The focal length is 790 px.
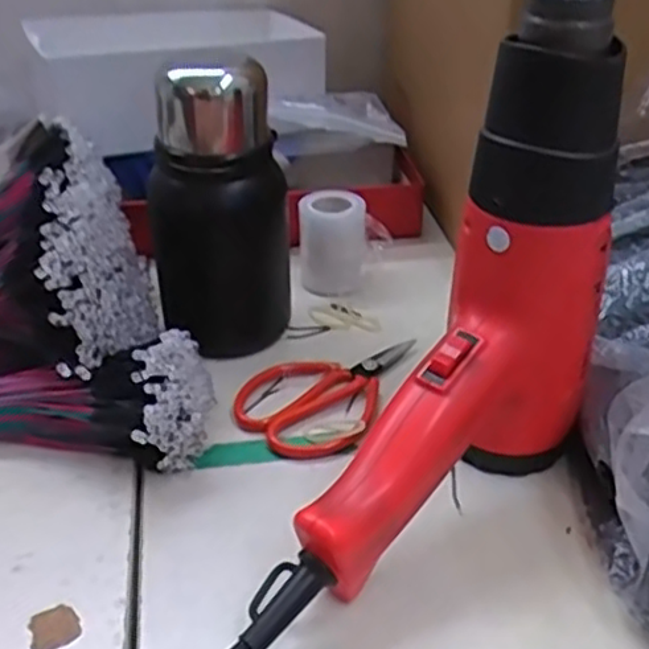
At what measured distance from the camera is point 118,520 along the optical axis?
396 mm

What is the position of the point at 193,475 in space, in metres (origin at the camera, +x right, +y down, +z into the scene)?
(-0.071, 0.082, 0.429)

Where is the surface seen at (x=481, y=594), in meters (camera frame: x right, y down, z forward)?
(0.072, 0.124, 0.363)

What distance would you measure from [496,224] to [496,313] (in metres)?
0.04

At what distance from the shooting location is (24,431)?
17.19 inches

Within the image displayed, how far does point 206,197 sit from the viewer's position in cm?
47.1

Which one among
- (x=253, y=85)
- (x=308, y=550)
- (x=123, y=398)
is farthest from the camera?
(x=253, y=85)

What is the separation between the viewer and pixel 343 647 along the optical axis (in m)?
0.34

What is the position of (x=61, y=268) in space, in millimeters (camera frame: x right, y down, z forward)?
(-136, -29, 411)

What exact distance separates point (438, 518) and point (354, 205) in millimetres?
246

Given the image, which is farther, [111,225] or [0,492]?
[111,225]

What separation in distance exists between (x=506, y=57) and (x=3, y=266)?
290 mm

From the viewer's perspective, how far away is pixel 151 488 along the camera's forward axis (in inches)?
16.57

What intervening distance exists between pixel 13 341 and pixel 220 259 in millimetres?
129

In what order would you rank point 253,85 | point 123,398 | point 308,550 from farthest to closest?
point 253,85 → point 123,398 → point 308,550

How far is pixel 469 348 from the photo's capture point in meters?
0.36

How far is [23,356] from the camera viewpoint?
45.5 centimetres

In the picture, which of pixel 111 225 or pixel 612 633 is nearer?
pixel 612 633

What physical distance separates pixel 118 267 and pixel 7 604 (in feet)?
0.60

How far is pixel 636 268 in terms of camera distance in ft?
1.45

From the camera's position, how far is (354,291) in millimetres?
577

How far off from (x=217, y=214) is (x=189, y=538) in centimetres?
19.1

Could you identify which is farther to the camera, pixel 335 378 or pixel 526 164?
pixel 335 378
